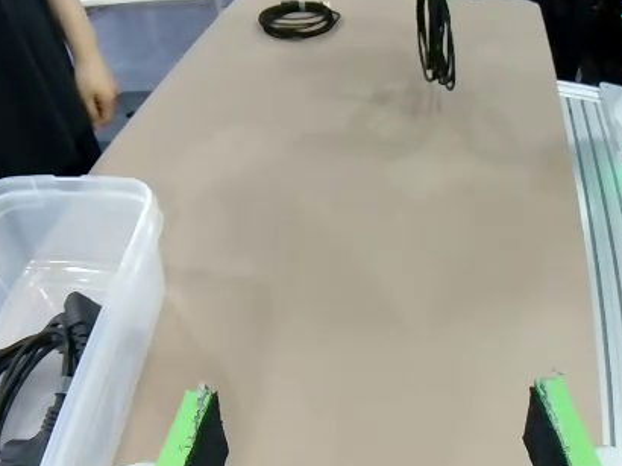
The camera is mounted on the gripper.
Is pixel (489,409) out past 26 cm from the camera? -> yes
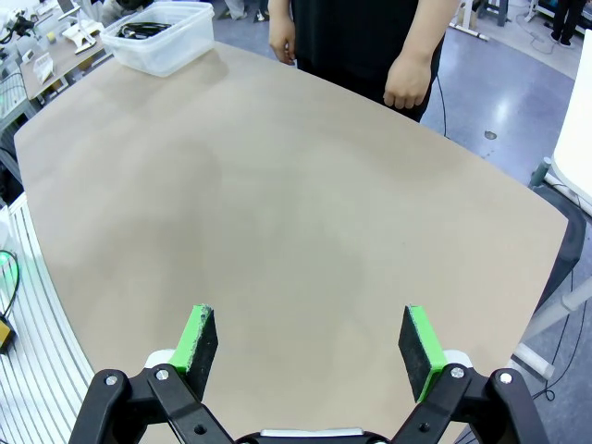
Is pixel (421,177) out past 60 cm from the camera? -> no
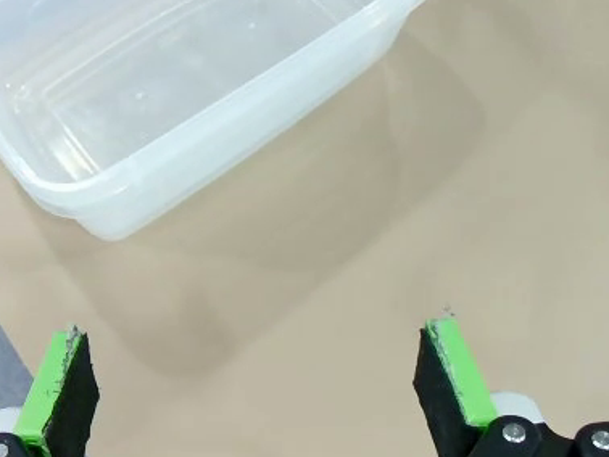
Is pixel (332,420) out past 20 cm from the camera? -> yes
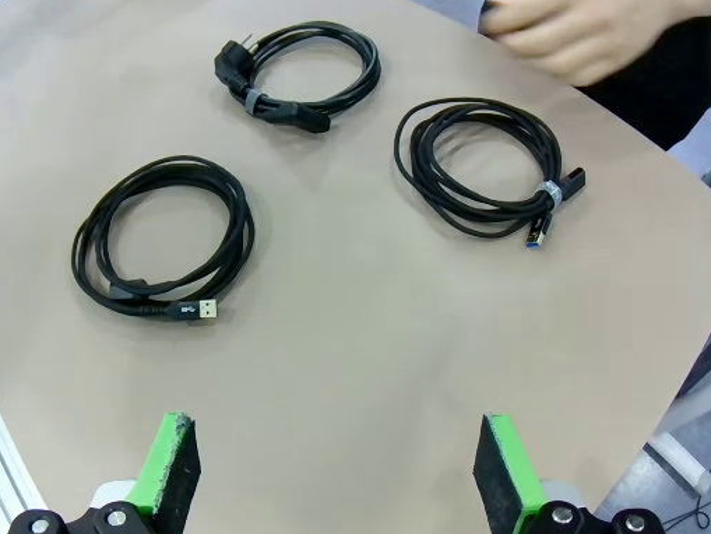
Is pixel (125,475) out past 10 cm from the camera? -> yes
